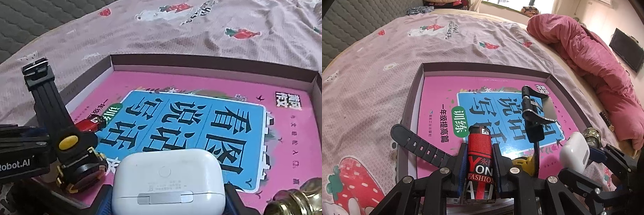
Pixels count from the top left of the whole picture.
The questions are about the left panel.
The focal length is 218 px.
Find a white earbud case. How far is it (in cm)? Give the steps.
Location: (167, 189)
Edge pixels: (112, 194), (224, 187)
Size in pixels = √((224 − 112)² + (194 − 187)²) = 112 px
Physical size ≈ 5.6 cm
Distance = focal length × physical size ÷ size in pixels = 218 × 5.6 ÷ 112 = 10.9 cm
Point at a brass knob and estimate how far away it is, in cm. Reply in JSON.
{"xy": [305, 209], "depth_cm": 8.7}
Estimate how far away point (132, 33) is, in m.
0.461
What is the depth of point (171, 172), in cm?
10.8
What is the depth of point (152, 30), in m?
0.456
